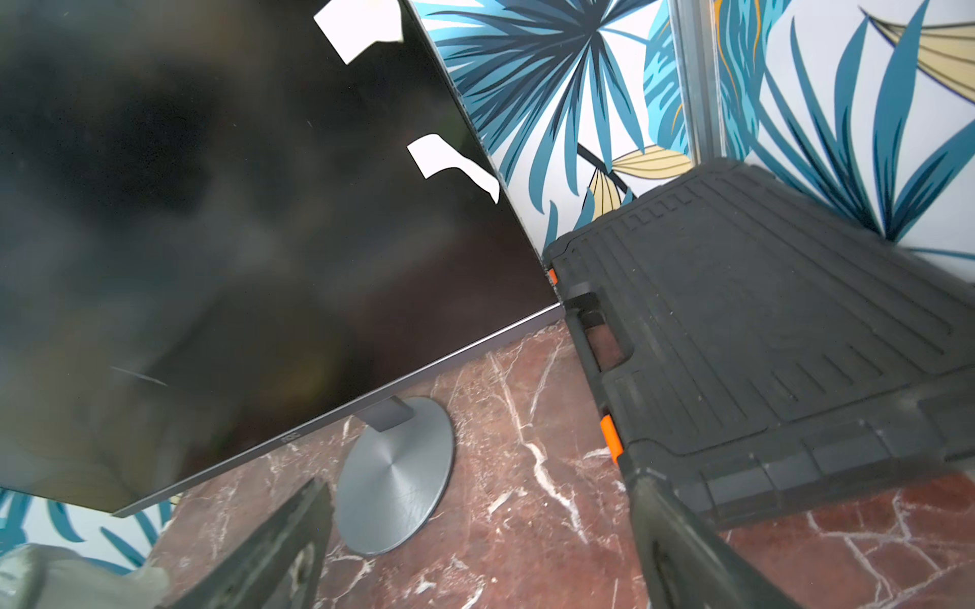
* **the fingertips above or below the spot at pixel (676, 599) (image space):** above
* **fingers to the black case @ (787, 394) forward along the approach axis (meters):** 0.137
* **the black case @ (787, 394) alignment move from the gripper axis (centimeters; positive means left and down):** (-22.8, 8.5)
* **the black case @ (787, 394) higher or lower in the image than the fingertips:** higher
